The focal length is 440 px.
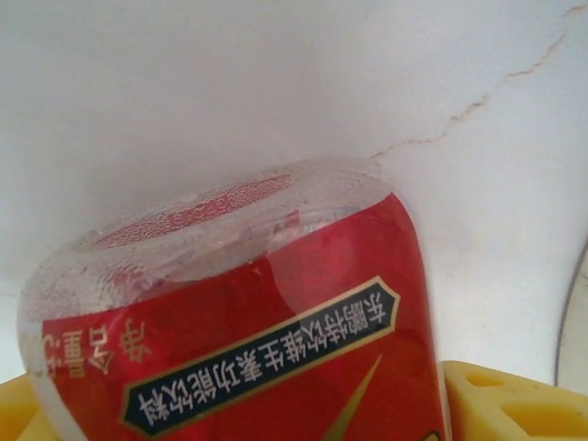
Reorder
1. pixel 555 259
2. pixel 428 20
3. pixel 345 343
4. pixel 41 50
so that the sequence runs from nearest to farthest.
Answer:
pixel 345 343 → pixel 41 50 → pixel 428 20 → pixel 555 259

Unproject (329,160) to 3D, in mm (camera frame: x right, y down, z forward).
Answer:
(11, -19, 138)

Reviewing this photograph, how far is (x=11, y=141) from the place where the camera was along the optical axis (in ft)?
0.362

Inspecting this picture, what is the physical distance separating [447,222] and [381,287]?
9.5cm

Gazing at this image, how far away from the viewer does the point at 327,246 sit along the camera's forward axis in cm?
6.7

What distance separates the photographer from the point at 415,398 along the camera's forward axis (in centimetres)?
7.0

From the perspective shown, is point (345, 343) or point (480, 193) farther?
point (480, 193)

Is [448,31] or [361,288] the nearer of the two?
[361,288]

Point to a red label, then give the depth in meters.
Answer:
(275,362), 0.062 meters

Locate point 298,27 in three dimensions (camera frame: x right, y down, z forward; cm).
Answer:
(0.1, -5.9, 13.3)

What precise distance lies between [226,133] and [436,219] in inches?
3.05

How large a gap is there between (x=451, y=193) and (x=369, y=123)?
1.55 inches

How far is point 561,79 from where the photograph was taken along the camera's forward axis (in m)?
0.167

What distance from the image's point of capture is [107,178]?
119 millimetres

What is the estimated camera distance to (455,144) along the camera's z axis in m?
0.154

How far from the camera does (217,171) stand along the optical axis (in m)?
0.128

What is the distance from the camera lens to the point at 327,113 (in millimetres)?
138

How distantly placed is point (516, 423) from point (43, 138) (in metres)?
0.122
